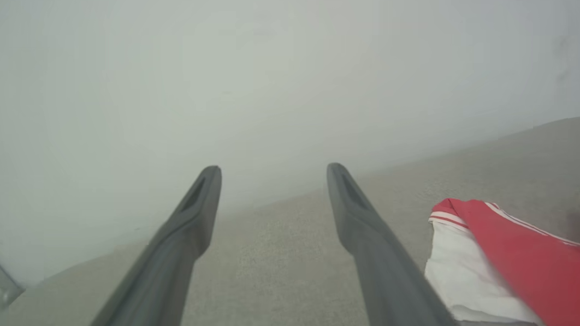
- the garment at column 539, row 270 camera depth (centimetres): 20.1
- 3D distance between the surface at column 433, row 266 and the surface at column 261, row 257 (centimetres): 18.8
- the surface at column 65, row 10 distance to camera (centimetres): 39.6
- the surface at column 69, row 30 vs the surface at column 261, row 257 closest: surface at column 261, row 257
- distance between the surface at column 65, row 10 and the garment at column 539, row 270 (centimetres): 67.2
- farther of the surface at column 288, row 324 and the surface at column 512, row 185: surface at column 512, row 185
